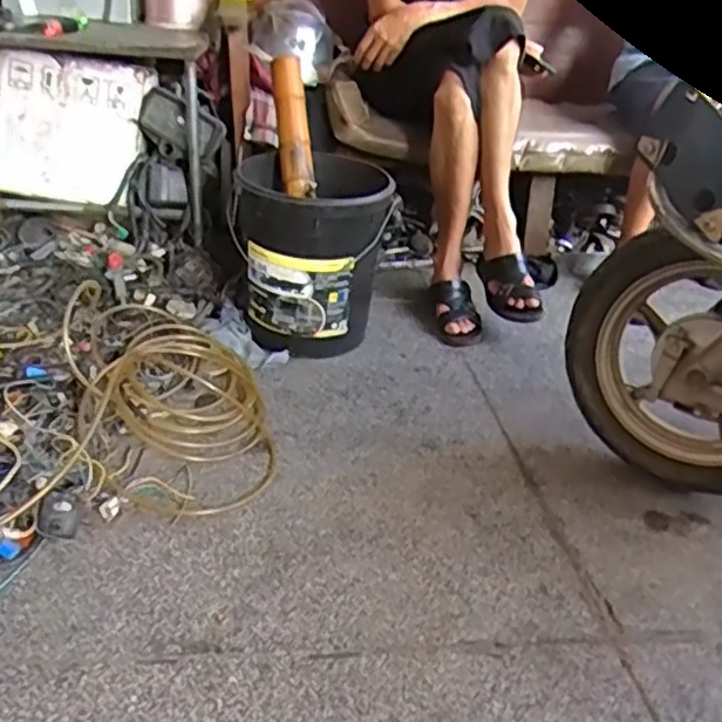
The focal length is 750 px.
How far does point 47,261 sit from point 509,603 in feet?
4.270

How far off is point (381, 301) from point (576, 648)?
1.052 meters

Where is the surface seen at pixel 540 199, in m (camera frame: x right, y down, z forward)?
(0.511, -0.458, 2.126)

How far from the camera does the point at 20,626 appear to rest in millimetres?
937

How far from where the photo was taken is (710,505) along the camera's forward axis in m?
1.259

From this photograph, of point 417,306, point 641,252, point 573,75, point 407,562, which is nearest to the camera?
point 407,562

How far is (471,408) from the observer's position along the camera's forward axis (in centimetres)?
146.9

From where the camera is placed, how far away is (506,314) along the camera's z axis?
1.753m

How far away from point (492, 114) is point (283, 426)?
37.55 inches

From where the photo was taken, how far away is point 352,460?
4.217 ft

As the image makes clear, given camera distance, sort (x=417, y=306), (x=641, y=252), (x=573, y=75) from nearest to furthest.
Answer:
(x=641, y=252)
(x=417, y=306)
(x=573, y=75)

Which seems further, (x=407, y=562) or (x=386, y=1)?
(x=386, y=1)

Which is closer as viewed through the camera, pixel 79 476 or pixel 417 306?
pixel 79 476

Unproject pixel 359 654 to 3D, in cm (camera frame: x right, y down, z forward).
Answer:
(-0.2, 36.6, 93.4)

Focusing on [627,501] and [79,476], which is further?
[627,501]

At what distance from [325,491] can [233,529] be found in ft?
0.551

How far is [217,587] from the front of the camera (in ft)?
3.323

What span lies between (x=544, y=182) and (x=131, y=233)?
1.129 meters

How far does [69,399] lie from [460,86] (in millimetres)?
1062

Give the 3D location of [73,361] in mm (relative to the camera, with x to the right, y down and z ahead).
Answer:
(-536, 1, 1395)

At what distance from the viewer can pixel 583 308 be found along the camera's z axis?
1.311m

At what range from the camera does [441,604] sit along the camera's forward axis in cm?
101.9

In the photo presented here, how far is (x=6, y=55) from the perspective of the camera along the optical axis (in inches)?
73.26
